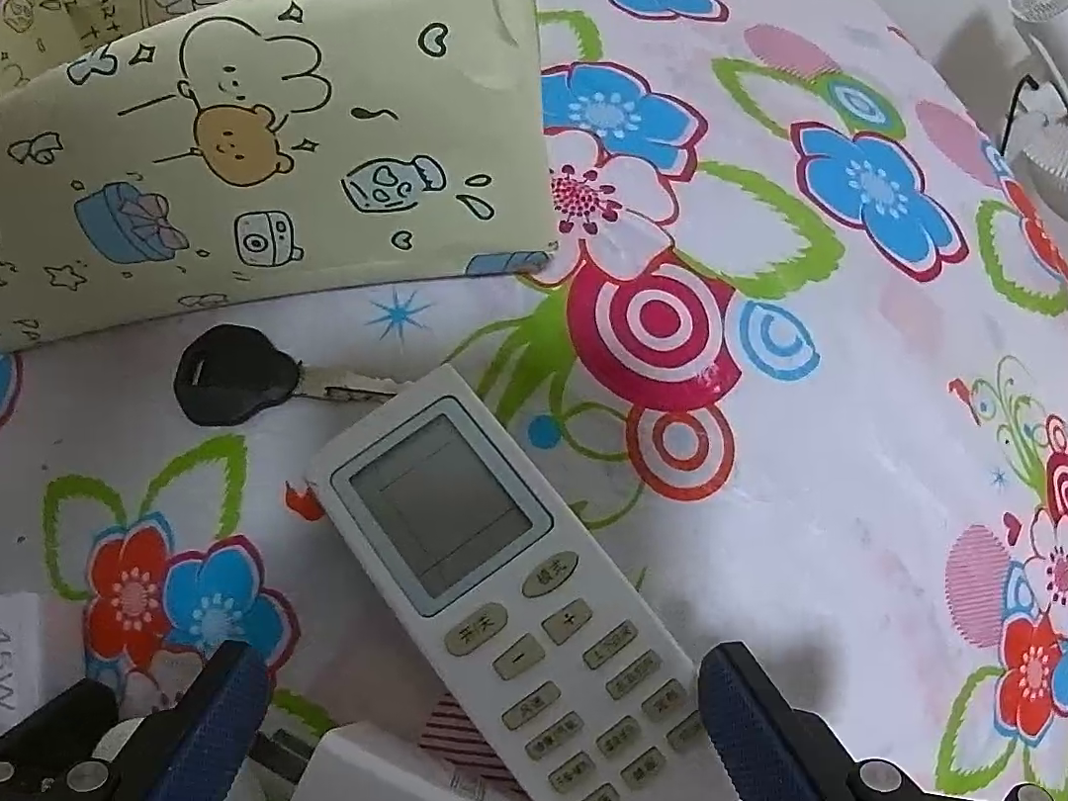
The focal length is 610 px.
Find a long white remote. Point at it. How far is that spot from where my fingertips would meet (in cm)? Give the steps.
Where the fingertips would meet: pixel (487, 652), depth ≈ 12.9 cm
Long white remote: pixel (497, 590), depth ≈ 12.5 cm
Forward = object depth − fingertip depth = 12.5 − 12.9 = -0.4 cm
Right of the fingertips ≈ 0.2 cm
Down from the fingertips ≈ -1.5 cm
Straight-line distance = √(forward² + right² + down²) = √((-0.4)² + 0.2² + (-1.5)²) = 1.6 cm
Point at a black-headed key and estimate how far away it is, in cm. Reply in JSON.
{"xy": [240, 380], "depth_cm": 16.0}
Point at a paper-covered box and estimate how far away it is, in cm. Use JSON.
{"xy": [250, 145], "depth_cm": 11.0}
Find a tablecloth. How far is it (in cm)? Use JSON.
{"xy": [883, 452], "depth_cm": 14.9}
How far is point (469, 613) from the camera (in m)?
0.12
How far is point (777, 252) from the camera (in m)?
0.17
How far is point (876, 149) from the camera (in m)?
0.19
